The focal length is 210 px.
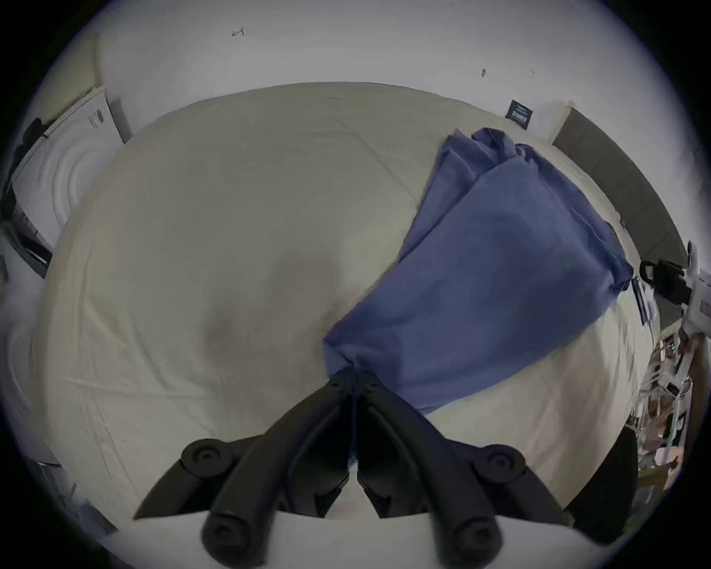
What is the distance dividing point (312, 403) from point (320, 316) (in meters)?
0.062

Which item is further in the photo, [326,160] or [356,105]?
[356,105]

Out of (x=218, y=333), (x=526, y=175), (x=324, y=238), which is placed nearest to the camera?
(x=218, y=333)

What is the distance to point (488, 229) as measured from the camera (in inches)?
7.05

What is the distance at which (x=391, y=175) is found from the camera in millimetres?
206

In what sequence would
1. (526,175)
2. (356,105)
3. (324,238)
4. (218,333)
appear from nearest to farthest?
1. (218,333)
2. (324,238)
3. (526,175)
4. (356,105)

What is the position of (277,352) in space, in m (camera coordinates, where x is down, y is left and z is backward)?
(0.042, 0.048, -0.120)

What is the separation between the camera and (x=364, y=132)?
0.838 feet

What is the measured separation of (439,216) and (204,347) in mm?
217

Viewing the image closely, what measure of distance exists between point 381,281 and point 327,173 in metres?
0.133

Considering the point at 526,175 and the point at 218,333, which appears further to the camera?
the point at 526,175

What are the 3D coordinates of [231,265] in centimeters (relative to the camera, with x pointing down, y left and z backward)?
(-1.5, 9.4, -14.1)

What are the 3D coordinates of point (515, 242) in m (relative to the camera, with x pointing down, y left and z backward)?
(-0.045, -0.166, -0.175)

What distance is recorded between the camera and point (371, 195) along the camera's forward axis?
0.185m

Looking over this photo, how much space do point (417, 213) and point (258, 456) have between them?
0.199 metres

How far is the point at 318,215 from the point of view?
16.9 centimetres

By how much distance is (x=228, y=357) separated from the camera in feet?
0.374

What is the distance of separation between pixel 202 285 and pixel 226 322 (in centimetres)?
3.9

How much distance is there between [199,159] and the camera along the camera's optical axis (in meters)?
0.211

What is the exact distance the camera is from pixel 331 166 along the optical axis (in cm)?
20.4

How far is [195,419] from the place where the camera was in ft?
0.306

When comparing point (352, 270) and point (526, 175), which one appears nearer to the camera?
point (352, 270)

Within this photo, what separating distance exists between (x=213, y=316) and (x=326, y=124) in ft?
1.027
